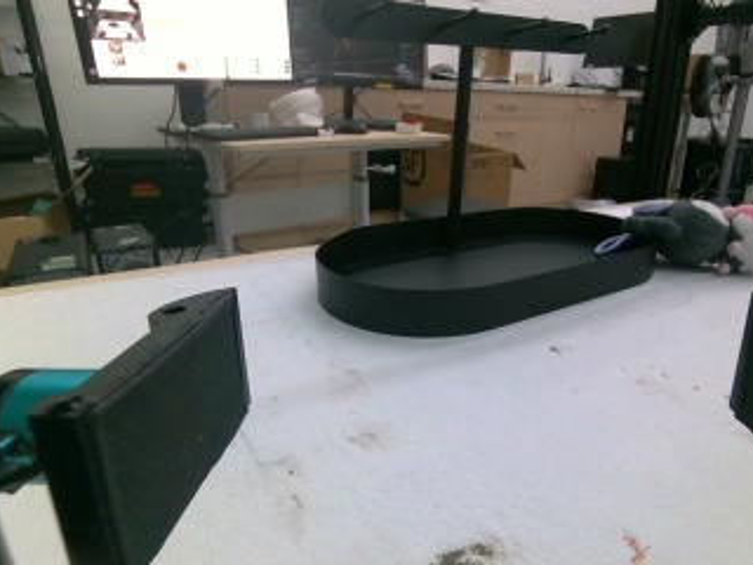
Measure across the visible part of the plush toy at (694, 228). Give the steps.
Real size ~ 5.3 cm
Endpoints: (691, 264), (697, 201)
Apparent size = sqrt((697 - 691)**2 + (264 - 201)**2) = 63 px
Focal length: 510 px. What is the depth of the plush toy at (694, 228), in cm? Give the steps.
Depth = focal length * real size / apparent size = 510 * 5.3 / 63 = 42.9 cm
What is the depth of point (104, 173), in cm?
229.5
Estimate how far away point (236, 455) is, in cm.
20.4
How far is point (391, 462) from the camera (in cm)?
20.2
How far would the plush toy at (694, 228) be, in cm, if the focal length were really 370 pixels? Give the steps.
Depth = focal length * real size / apparent size = 370 * 5.3 / 63 = 31.1 cm
